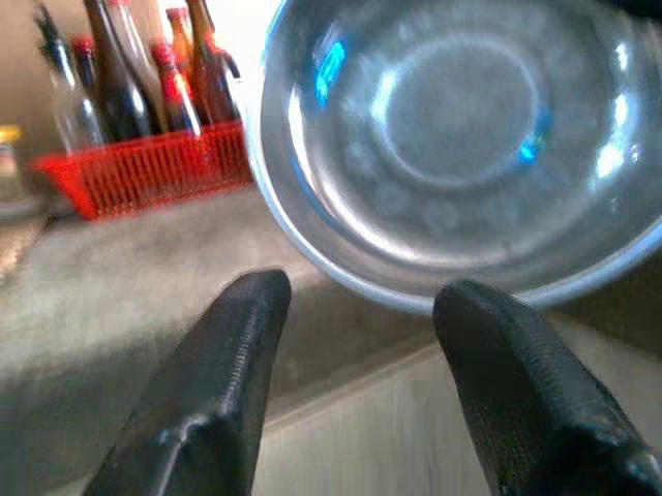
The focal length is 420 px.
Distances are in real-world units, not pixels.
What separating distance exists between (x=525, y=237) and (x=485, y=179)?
1.14 inches

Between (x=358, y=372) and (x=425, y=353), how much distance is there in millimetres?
58

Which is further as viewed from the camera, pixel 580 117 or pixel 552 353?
pixel 580 117

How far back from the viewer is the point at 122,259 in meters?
0.357

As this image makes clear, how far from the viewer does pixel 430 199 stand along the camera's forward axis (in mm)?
180

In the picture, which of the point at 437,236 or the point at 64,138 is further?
the point at 64,138

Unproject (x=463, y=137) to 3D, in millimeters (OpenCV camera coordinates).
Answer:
(54, -45, 173)

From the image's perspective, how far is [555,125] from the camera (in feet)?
0.525

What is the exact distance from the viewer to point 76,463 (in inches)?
8.78

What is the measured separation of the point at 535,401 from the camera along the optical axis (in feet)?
0.202

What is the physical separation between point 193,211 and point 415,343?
11.98 inches

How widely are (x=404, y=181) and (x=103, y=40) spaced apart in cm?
50.8

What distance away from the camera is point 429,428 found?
1.131 ft

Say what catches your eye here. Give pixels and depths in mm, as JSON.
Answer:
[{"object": "bowl", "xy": [465, 133], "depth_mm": 173}]

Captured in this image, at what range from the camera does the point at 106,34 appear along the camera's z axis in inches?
20.22

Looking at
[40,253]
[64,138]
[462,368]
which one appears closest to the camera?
[462,368]

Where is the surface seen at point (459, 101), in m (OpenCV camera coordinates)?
(0.052, -0.059, 0.172)

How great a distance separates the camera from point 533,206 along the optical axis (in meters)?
0.162
